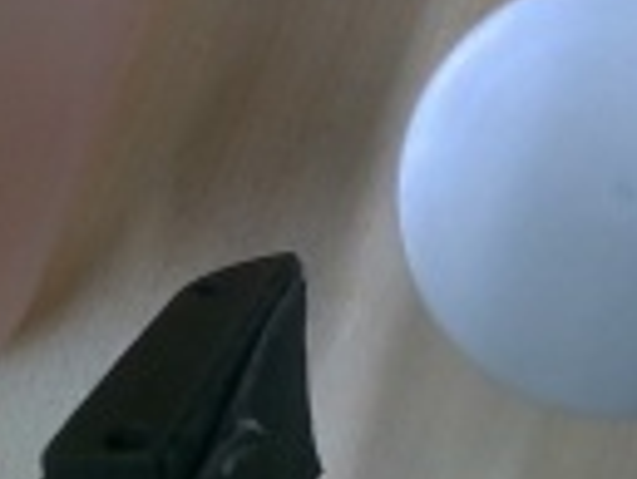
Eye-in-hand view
The distance separating the round cap at <619, 195> and the spot at pixel <402, 298> is roughly 48 mm.
How much farther the spot at pixel <12, 392> is than the round cap at <619, 195> from the camera: 50 mm.
From where the picture was taken, the spot at pixel <456, 382> is about 150 mm away.
From the look of it, the spot at pixel <402, 298> is 151 mm from the camera.
Looking through the camera, the spot at pixel <397, 61> is about 149 mm away.
From the look of it, the spot at pixel <441, 2> is 148 mm from the camera.
From the viewpoint of this photo, the spot at pixel <545, 279> is 111 mm away.
